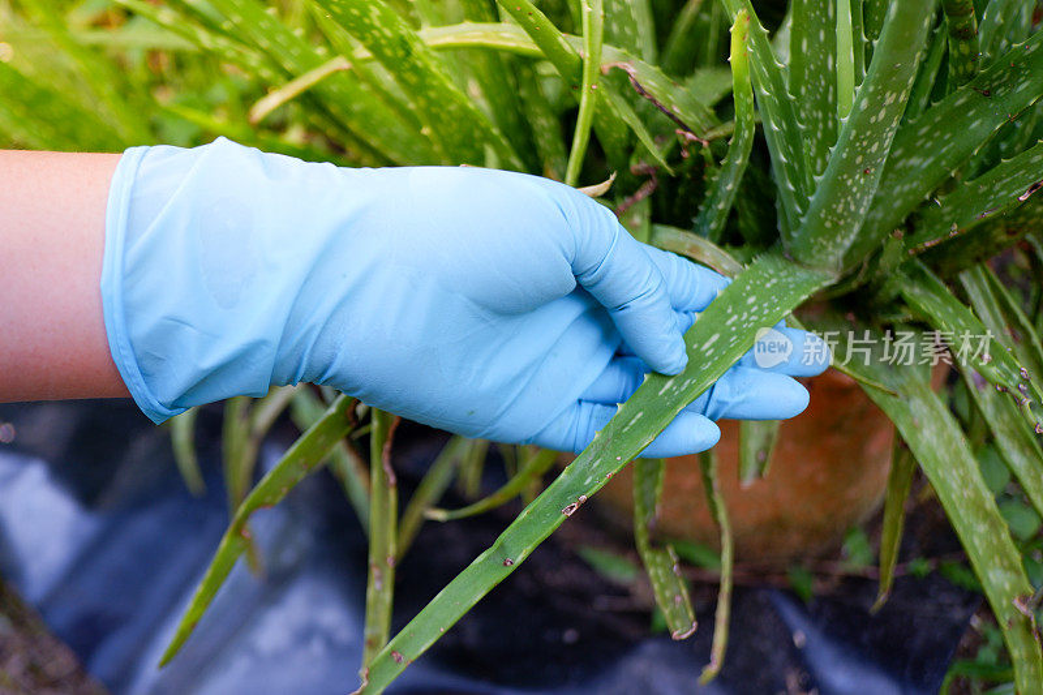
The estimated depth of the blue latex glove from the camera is 0.262 m.
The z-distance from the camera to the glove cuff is 0.244 m.
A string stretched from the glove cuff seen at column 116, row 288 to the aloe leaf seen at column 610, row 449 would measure 0.152 m.
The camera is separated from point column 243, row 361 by 0.258 m.
